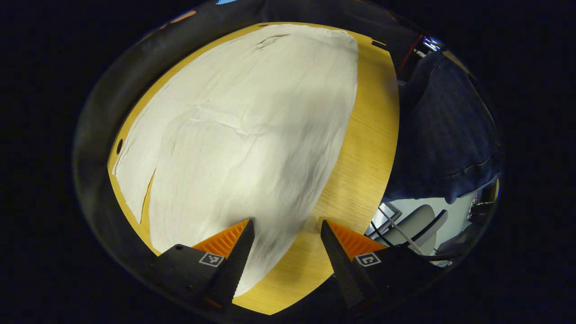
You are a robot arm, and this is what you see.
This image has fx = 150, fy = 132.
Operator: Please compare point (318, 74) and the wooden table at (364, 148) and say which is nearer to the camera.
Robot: the wooden table at (364, 148)
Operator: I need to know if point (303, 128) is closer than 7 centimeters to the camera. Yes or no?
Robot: no
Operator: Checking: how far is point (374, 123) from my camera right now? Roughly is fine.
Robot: 16 centimeters
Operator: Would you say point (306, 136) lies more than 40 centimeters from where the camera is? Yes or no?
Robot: no
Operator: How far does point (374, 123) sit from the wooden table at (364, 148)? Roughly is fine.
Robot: 5 centimeters
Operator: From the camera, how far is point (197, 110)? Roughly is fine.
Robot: 18 centimeters
